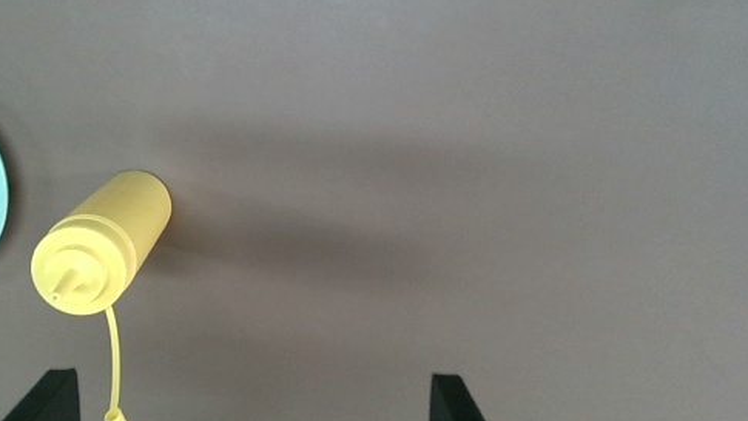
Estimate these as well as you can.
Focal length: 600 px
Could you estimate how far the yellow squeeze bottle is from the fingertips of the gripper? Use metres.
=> 0.248
